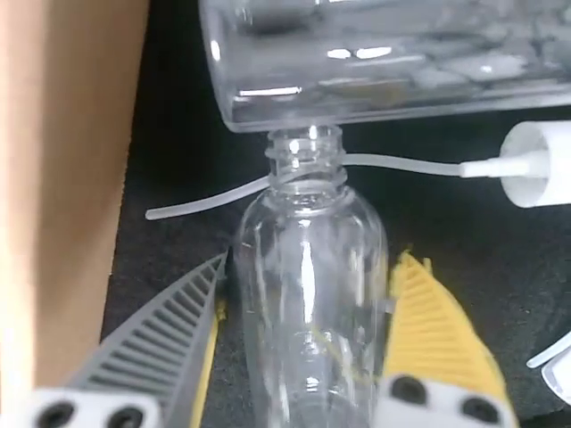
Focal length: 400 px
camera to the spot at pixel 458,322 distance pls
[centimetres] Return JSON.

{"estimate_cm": 9.5}

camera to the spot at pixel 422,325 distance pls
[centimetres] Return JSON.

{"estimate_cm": 9.7}

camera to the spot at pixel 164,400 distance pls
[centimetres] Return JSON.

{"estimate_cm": 8.1}

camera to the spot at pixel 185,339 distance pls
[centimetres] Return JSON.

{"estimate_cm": 9.7}

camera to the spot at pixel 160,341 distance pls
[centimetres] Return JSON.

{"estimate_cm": 9.4}

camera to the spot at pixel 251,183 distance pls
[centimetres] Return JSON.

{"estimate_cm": 13.5}

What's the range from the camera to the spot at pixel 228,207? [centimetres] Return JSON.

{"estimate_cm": 13.8}

